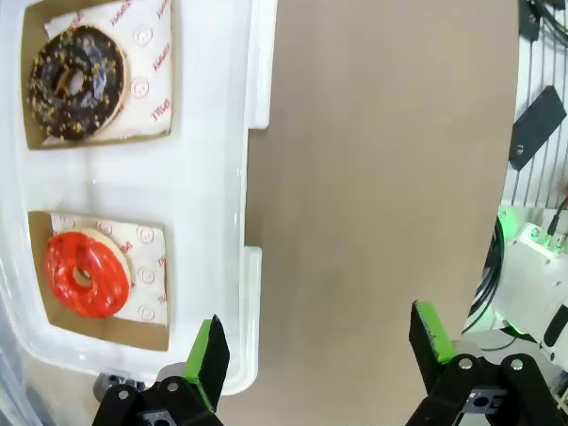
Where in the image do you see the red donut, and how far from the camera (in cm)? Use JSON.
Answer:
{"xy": [85, 273], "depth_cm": 28.0}

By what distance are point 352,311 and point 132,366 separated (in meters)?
0.25

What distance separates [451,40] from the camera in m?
0.26

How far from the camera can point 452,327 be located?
359 mm

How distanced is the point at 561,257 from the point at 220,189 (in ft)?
1.63

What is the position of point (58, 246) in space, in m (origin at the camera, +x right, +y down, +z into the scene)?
(-0.204, 0.029, 0.262)

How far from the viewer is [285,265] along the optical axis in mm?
317

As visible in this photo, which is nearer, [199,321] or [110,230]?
[110,230]

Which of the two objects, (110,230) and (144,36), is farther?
(110,230)

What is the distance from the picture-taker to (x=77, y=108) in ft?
0.75

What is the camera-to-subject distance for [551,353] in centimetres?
32.4

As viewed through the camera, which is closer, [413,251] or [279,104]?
[279,104]

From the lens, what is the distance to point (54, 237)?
26.2 centimetres

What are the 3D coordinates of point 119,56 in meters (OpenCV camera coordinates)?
(-0.129, -0.123, 0.227)

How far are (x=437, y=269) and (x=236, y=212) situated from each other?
21.4 centimetres

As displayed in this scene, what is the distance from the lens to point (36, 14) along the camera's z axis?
20.1cm

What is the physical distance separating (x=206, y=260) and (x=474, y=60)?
0.31 meters

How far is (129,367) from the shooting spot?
1.075ft
